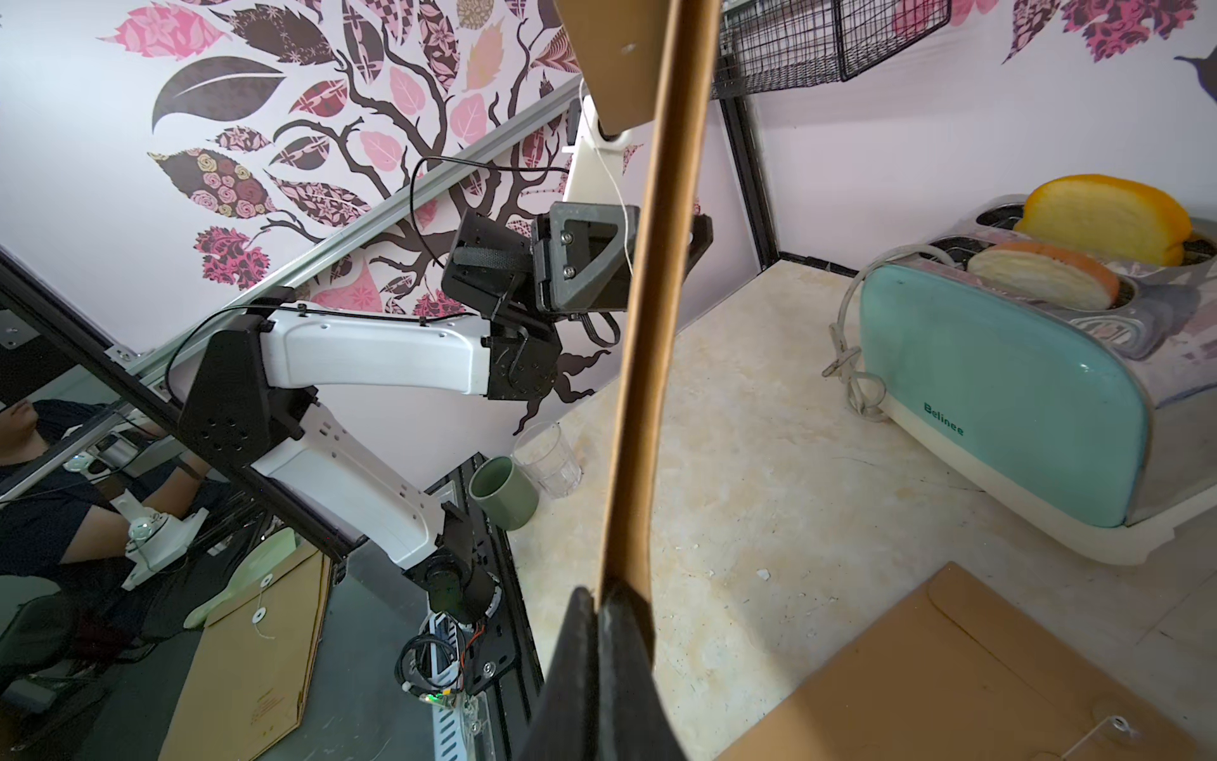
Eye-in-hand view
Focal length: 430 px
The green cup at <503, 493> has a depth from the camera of 0.628 m.
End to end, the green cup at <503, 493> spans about 0.112 m.
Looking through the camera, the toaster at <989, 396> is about 0.373 m away.
